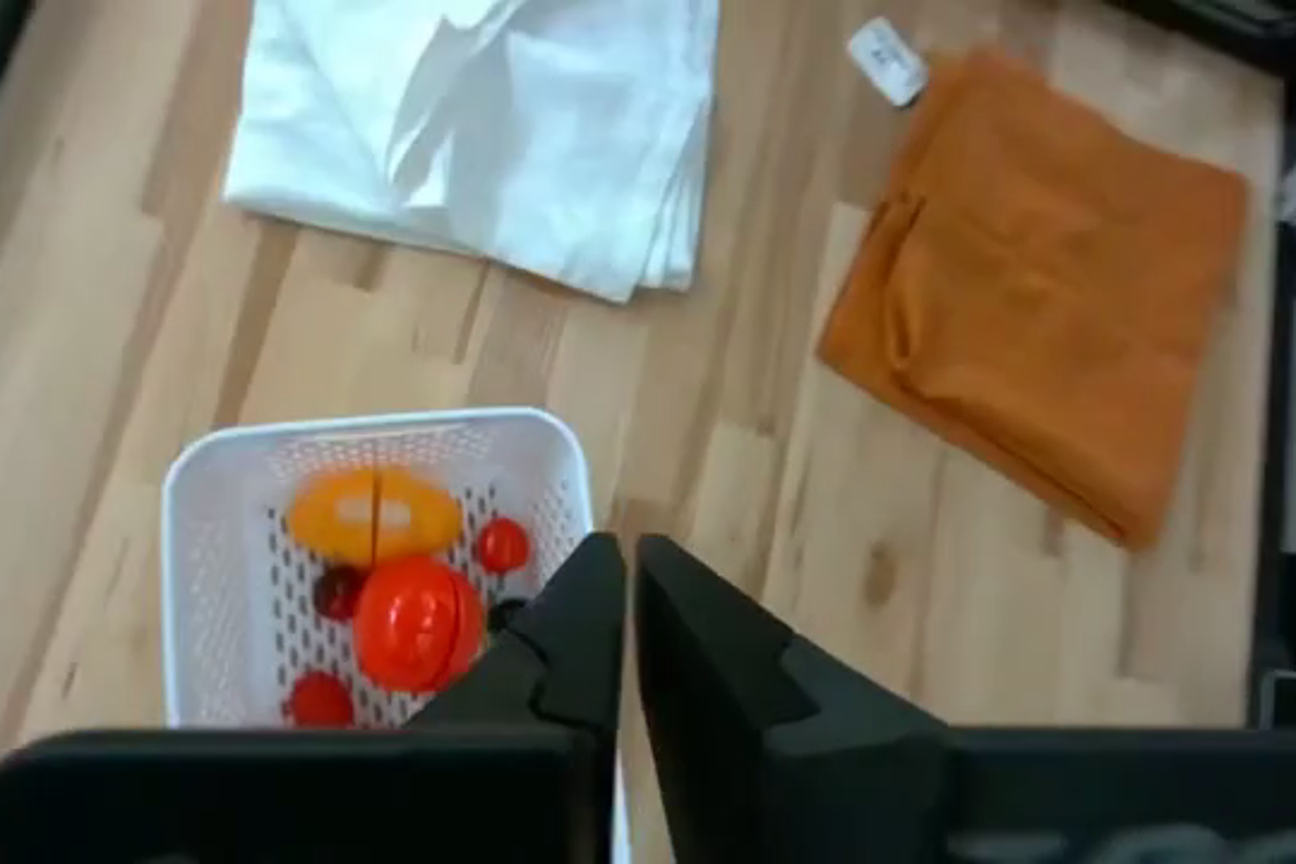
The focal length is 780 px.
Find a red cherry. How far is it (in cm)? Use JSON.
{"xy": [320, 697], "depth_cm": 32.6}
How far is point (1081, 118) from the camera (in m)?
0.483
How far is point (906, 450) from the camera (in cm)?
42.5
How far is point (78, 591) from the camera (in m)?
0.323
